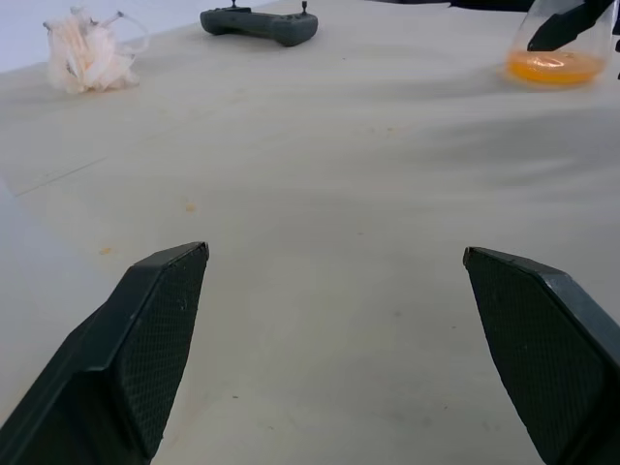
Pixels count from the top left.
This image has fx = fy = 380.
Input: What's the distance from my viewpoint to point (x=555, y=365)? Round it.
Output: around 7 cm
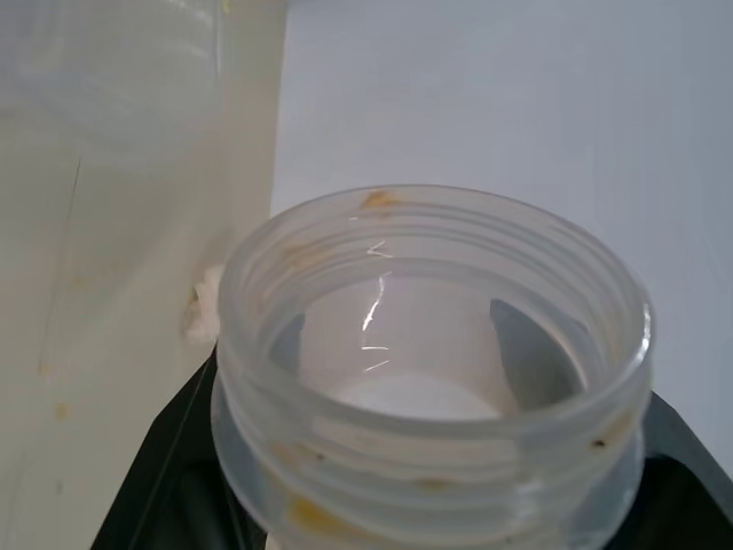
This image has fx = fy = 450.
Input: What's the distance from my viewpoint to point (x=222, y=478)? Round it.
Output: around 6 cm
